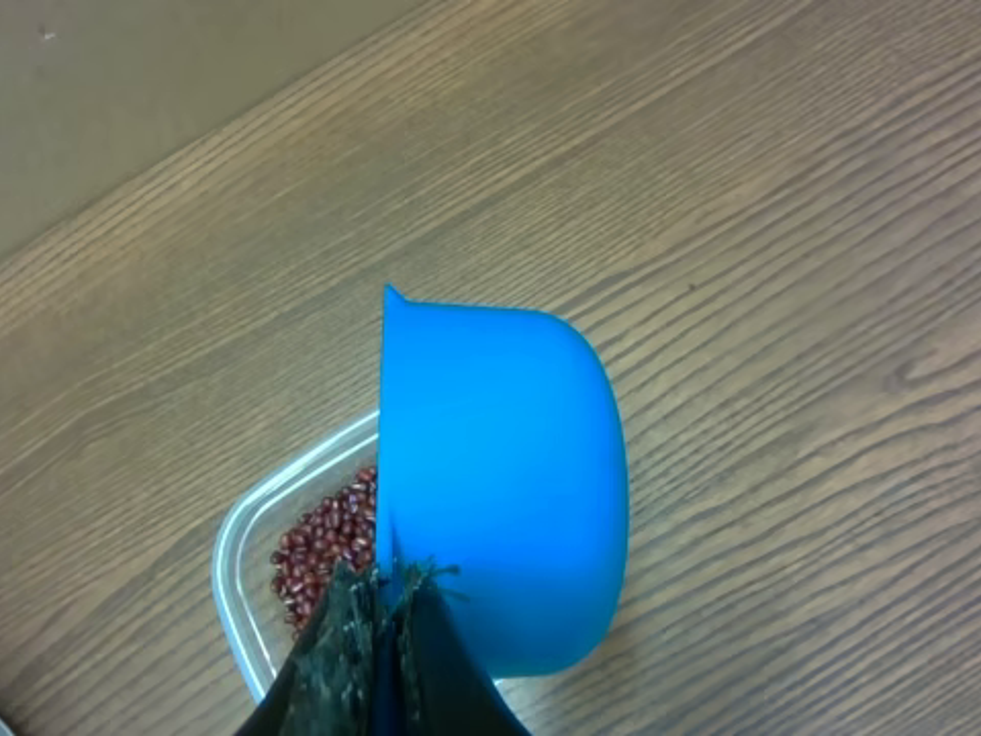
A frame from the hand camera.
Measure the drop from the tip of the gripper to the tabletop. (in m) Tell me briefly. I'd estimate 0.244 meters.
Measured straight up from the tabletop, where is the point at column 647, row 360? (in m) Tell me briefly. It's 0.000 meters up.
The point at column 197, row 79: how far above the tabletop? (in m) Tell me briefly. It's 0.038 meters up.
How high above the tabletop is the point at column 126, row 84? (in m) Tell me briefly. It's 0.061 meters up.
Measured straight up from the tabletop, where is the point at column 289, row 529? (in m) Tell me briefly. It's 0.040 meters up.
